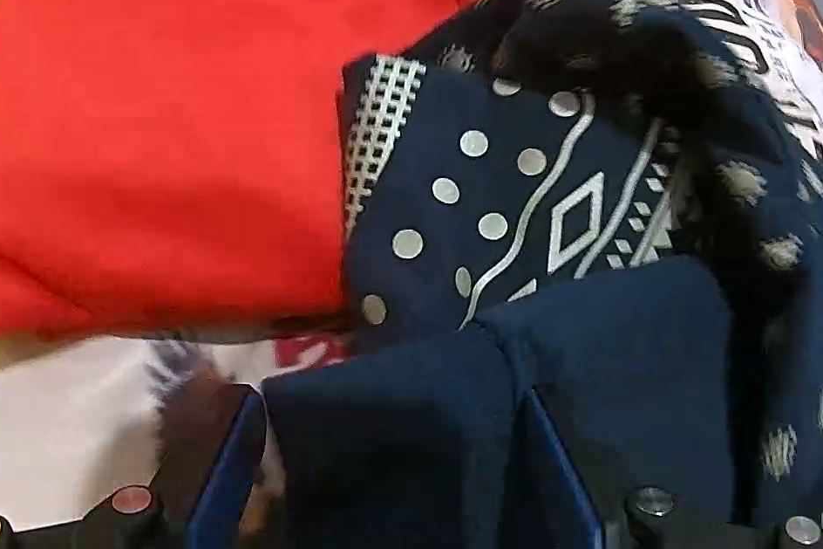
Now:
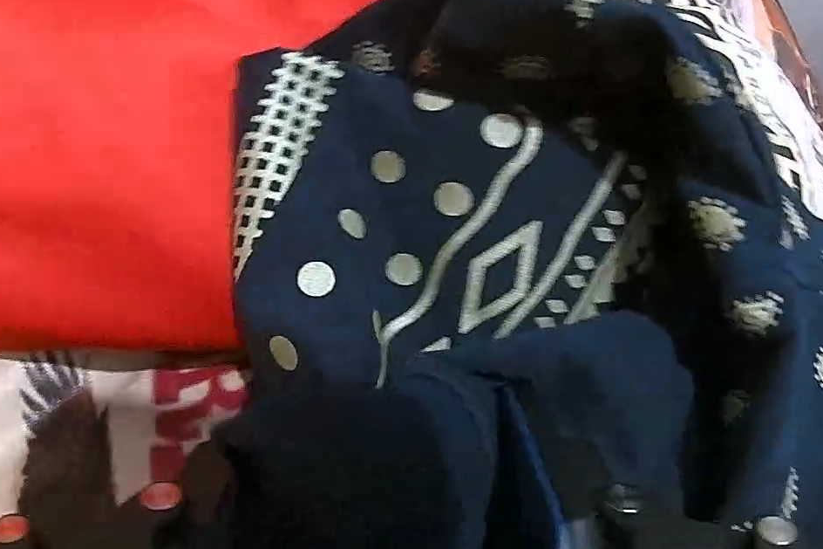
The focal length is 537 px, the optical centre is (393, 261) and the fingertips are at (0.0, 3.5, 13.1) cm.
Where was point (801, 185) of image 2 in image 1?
out of view
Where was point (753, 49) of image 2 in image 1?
[776, 30]
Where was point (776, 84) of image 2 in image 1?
[798, 61]
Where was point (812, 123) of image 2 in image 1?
out of view
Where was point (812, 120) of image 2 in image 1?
out of view
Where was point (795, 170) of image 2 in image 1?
[817, 139]
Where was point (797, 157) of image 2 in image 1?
[819, 127]
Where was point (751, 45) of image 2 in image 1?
[774, 27]
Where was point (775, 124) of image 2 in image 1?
[798, 98]
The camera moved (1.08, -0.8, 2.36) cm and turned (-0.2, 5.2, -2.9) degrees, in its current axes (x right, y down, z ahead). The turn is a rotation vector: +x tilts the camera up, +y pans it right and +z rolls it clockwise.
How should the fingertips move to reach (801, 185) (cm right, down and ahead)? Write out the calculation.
Match in image 1: out of view, so can't triangulate
Depth: about 16.6 cm
Right of the camera: about 16.2 cm
Down from the camera: about -3.0 cm
Offset = (right, down, depth) - fingertips = (16.2, -3.0, 16.6) - (0.0, 3.5, 13.1) = (16.2, -6.5, 3.5) cm
Between the fingers? no
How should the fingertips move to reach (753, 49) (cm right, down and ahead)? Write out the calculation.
Match in image 1: (776, 30)
Lens distortion: too large to triangulate
Depth: about 22.3 cm
Right of the camera: about 19.3 cm
Down from the camera: about -11.3 cm
Offset = (right, down, depth) - fingertips = (19.3, -11.3, 22.3) - (0.0, 3.5, 13.1) = (19.3, -14.8, 9.2) cm
Between the fingers? no
